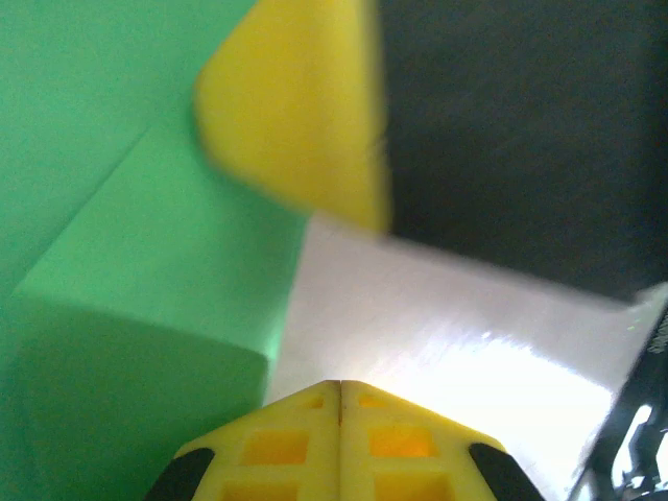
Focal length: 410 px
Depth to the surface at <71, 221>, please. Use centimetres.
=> I'd say 6.5 centimetres.
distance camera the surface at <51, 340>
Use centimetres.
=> I'd estimate 6.5 centimetres.
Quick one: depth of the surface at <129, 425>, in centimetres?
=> Roughly 7.3 centimetres from the viewpoint.
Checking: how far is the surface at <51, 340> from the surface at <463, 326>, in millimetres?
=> My estimate is 108 millimetres.
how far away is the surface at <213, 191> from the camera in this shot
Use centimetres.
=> It's roughly 7.8 centimetres from the lens.
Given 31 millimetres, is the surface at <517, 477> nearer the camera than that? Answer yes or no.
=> No
